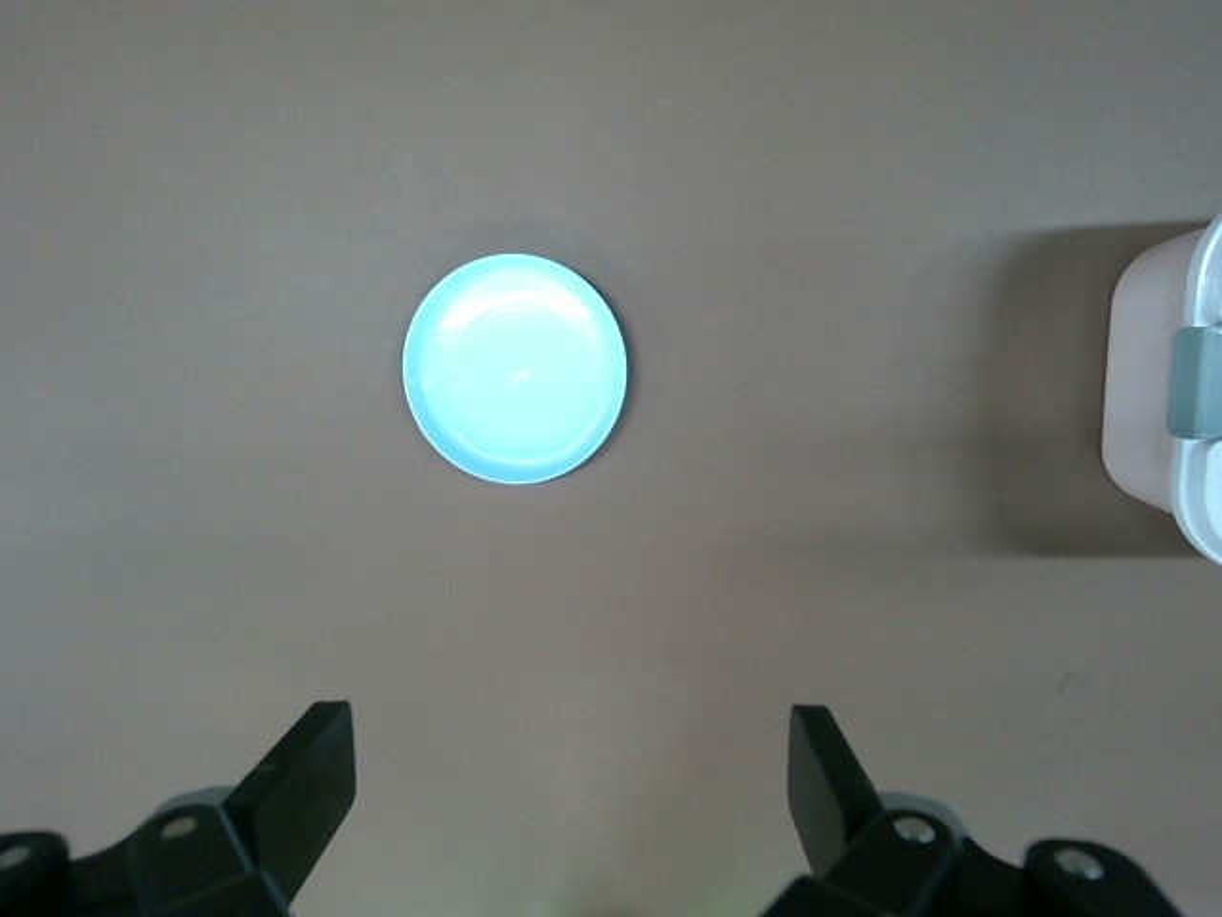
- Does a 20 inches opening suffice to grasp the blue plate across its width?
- Yes.
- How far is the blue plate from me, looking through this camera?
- About 24 inches.
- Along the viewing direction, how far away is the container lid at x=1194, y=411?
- About 17 inches.
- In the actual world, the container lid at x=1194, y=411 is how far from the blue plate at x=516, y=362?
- About 18 inches.
